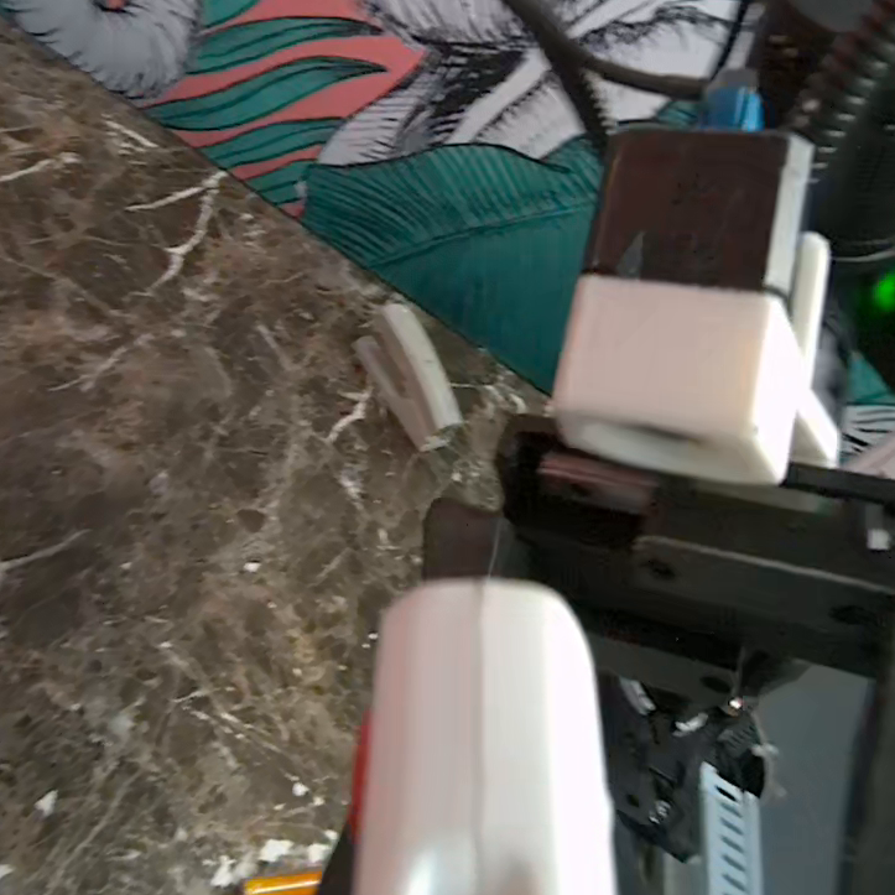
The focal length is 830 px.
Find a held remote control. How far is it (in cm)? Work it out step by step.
Pixel: (484, 858)
Opposite edges: (354, 850), (612, 850)
Apparent size = 612 − 354 = 258 px
Real size ≈ 2.0 cm
Distance from the camera = focal length × real size ÷ apparent size = 830 × 2.0 ÷ 258 = 6.4 cm
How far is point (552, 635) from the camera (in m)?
0.08
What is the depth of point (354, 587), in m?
0.50
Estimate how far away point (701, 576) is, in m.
0.17
